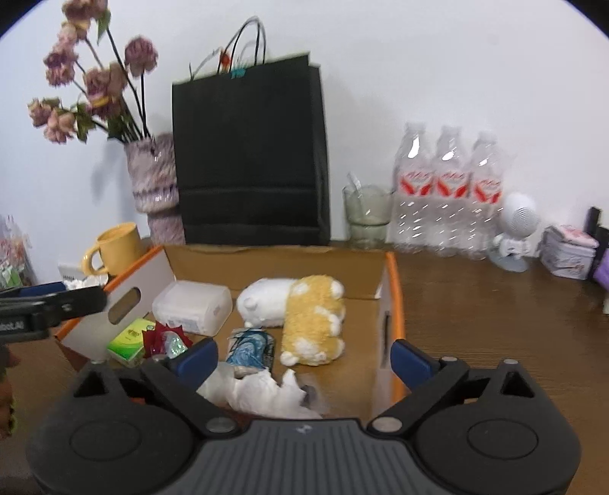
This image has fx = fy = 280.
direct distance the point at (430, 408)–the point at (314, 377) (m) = 0.213
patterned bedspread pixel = Not in the image
